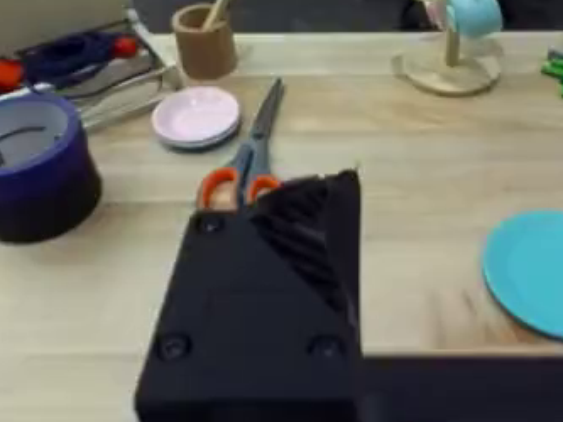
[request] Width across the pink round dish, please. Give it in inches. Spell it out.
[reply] Three inches
